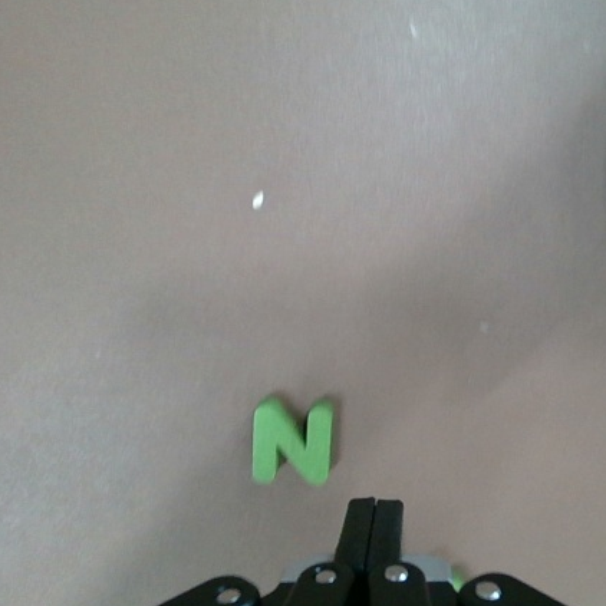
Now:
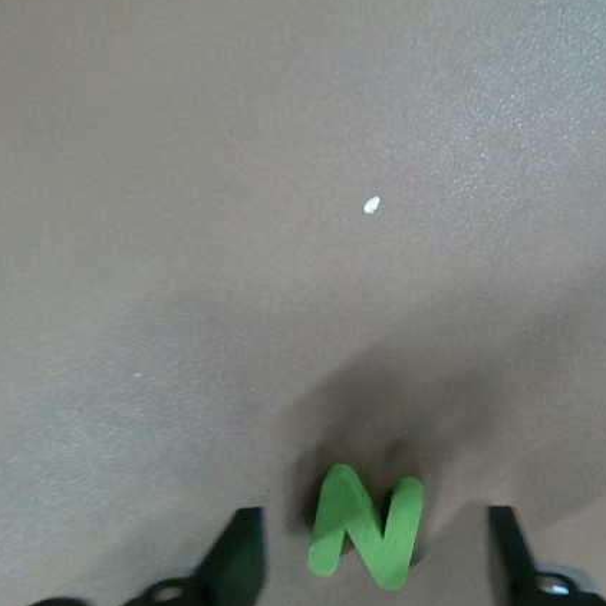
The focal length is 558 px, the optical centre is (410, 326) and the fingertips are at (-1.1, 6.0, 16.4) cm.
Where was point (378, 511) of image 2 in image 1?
[299, 430]
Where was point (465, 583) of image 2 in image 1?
[373, 471]
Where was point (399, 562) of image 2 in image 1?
[321, 464]
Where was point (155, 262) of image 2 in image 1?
[96, 265]
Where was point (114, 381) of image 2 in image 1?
[79, 362]
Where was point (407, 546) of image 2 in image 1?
[324, 452]
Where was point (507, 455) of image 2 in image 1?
[390, 374]
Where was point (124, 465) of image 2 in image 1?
[98, 426]
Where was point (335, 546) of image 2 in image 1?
[271, 460]
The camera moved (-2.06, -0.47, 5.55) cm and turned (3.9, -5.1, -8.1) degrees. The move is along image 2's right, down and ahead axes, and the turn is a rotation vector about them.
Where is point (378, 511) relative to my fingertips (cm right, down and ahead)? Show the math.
Same point in image 1: (299, 430)
Lens distortion: small
Corrected for the turn = (299, 430) rotated by (-3.9, 5.1, 8.1) degrees = (332, 455)
Parallax in y = 455 - 511 = -56 px
Pixels from centre = 455 - 326 = 129 px
Depth = (focal length * move down - pixels from centre * move ahead) / parallax = (558 * (-0.47) - 129 * 5.55) / (-56) = (-262.26 - 715.95) / (-56) = -978.21 / (-56) = 17.5 cm
Right of the camera = (x - centre x) * depth / focal length = (378 - 410) * 17.5 / 558 = -1.0 cm
Down from the camera = (y - centre y) * depth / focal length = (511 - 326) * 17.5 / 558 = 5.8 cm
Offset = (right, down, depth) - fingertips = (-1.0, 5.8, 17.5) - (-1.1, 6.0, 16.4) = (0.1, -0.2, 1.1) cm
Would the fingertips close on that exact spot? maybe
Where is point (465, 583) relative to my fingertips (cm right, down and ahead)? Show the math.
Same point in image 1: (373, 471)
Lens distortion: small
Corrected for the turn = (373, 471) rotated by (-3.9, 5.1, 8.1) degrees = (399, 508)
Parallax in y = 508 - 583 = -75 px
Pixels from centre = 508 - 326 = 182 px
Depth = (focal length * move down - pixels from centre * move ahead) / parallax = (558 * (-0.47) - 182 * 5.55) / (-75) = (-262.26 - 1010.1) / (-75) = -1272.36 / (-75) = 17.0 cm
Right of the camera = (x - centre x) * depth / focal length = (465 - 410) * 17.0 / 558 = 1.7 cm
Down from the camera = (y - centre y) * depth / focal length = (583 - 326) * 17.0 / 558 = 7.8 cm
Offset = (right, down, depth) - fingertips = (1.7, 7.8, 17.0) - (-1.1, 6.0, 16.4) = (2.8, 1.8, 0.6) cm
Would the fingertips close on that exact spot? no
